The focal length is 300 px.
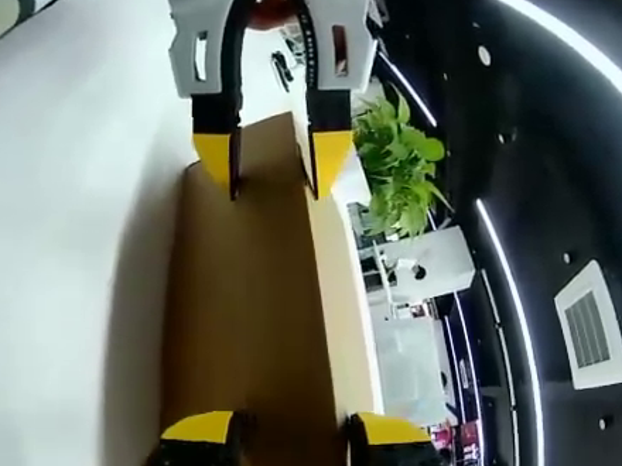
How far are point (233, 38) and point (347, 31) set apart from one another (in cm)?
6.0

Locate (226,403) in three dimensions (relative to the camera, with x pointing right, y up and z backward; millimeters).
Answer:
(-38, -77, -115)

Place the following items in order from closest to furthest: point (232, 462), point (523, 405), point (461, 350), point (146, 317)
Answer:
1. point (232, 462)
2. point (146, 317)
3. point (523, 405)
4. point (461, 350)

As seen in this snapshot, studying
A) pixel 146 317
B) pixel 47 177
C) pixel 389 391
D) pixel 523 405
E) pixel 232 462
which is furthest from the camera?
pixel 523 405

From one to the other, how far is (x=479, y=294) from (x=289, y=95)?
528.0 centimetres

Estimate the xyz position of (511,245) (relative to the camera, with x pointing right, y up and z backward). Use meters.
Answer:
(2.655, -0.043, -3.308)

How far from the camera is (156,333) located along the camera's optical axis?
0.504ft

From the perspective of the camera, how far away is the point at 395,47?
4674 mm

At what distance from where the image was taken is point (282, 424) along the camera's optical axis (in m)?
0.101

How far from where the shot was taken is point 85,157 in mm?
139

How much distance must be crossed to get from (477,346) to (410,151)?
5587 mm

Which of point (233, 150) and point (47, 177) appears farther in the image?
point (233, 150)

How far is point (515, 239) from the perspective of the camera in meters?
3.177

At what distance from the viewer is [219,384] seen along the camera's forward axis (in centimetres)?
12.2

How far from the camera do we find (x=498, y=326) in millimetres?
4129

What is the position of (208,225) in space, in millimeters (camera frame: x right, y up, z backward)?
(-64, 6, -181)

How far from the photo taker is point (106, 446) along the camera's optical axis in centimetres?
8.9

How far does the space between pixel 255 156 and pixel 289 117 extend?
4.1 centimetres

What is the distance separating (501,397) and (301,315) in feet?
18.942

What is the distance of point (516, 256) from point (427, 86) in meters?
2.969

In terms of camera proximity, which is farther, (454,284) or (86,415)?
(454,284)

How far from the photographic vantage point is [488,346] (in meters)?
4.500

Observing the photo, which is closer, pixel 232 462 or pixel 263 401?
pixel 232 462
